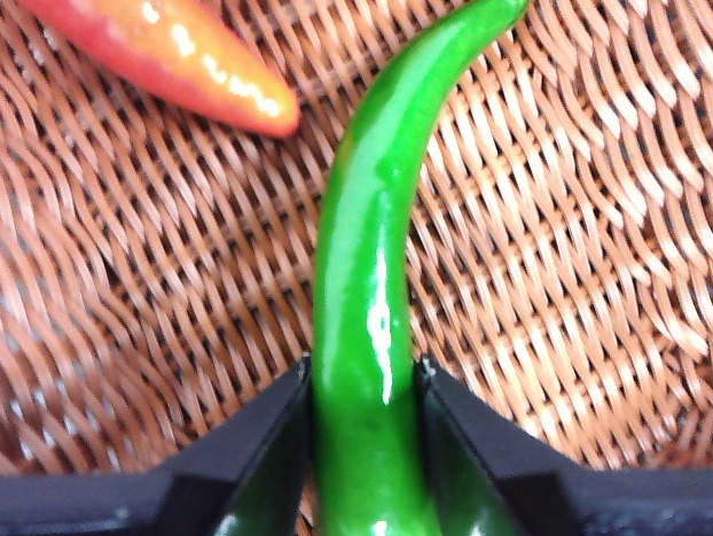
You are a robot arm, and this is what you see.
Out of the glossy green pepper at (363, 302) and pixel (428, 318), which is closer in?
The glossy green pepper at (363, 302).
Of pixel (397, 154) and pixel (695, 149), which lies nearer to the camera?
Pixel (397, 154).
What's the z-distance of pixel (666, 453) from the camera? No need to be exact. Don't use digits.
One hundred sixty-one millimetres.
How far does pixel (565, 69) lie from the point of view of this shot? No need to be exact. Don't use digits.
One hundred fifty-six millimetres.
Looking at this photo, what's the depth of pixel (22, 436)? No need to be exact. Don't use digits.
One hundred fifty-eight millimetres.
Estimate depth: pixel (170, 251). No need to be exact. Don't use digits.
One hundred fifty-six millimetres.
